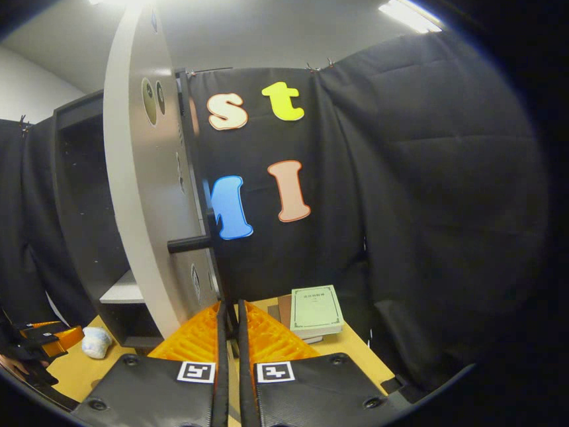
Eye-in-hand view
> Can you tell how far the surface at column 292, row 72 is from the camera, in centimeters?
97.5
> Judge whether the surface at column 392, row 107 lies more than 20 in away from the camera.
yes
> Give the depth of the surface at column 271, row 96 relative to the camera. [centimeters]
93.6
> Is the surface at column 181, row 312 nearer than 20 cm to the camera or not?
yes
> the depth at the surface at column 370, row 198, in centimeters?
91.4
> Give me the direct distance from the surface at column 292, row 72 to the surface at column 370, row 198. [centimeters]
88.6
